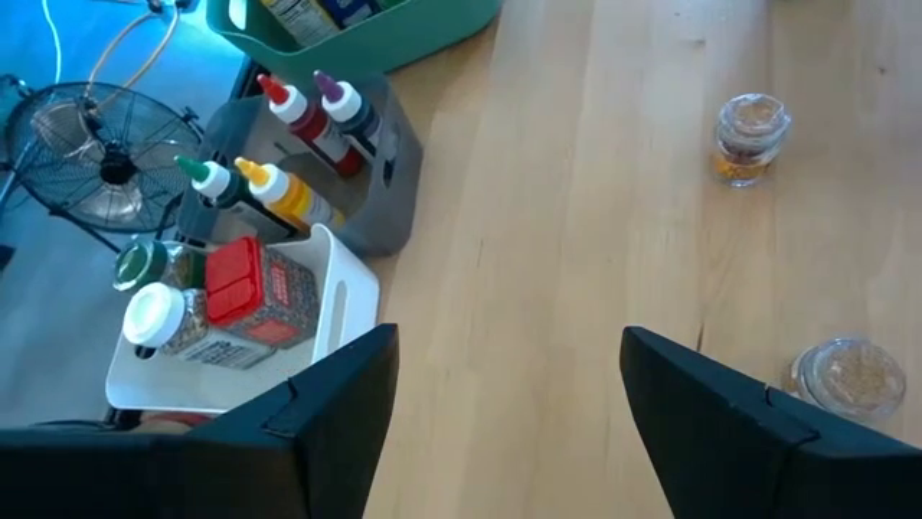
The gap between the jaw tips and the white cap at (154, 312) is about 303 mm.
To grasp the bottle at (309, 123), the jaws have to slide left.
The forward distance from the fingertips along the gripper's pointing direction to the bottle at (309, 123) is 312 mm.
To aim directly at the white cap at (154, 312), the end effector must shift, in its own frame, down.
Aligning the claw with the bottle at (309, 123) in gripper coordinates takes 143 mm to the left and 33 mm up.
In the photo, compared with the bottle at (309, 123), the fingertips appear lower.
